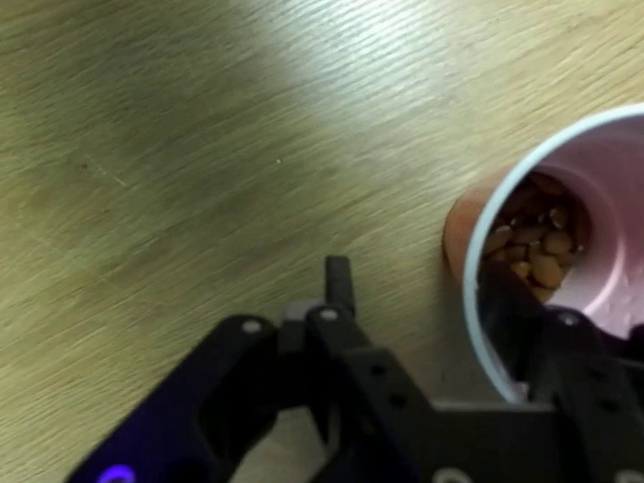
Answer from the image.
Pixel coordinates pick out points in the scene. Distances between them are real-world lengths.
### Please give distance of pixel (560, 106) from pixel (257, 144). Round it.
16 centimetres

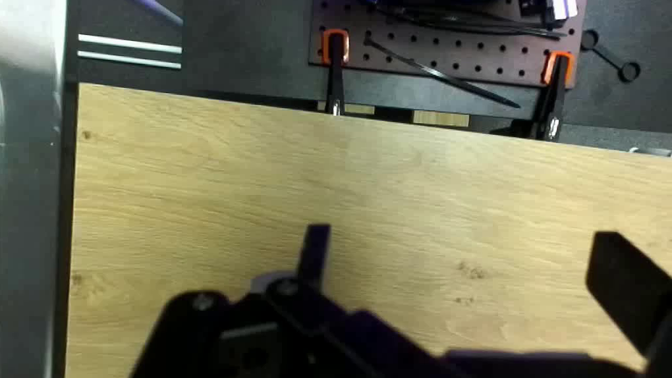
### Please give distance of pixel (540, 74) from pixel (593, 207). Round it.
21 centimetres

